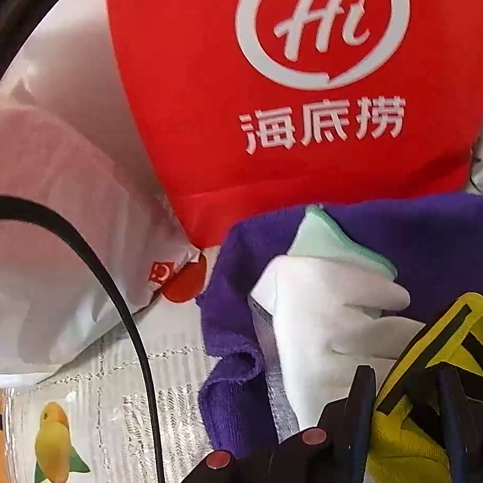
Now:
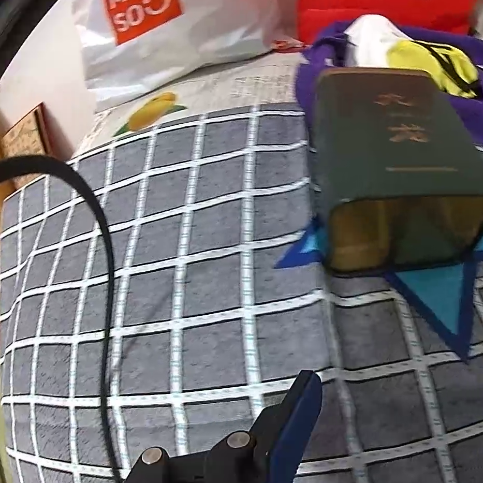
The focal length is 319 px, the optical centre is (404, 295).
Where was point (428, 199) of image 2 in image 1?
out of view
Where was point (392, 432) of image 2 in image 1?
out of view
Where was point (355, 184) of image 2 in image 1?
out of view
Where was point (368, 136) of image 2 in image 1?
out of view
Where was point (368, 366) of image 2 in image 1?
out of view
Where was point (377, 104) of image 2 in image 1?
out of view
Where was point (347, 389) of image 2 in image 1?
out of view
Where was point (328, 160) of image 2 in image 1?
out of view
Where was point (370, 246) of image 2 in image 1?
out of view
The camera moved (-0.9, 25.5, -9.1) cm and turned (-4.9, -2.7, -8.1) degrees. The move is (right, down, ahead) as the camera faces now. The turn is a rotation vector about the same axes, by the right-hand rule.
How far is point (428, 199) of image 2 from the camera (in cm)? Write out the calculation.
Same point in image 1: out of view, so can't triangulate
Depth by eye ~ 12.4 cm
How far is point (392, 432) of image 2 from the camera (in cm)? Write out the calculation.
Same point in image 1: out of view, so can't triangulate
Depth by eye ~ 13.5 cm
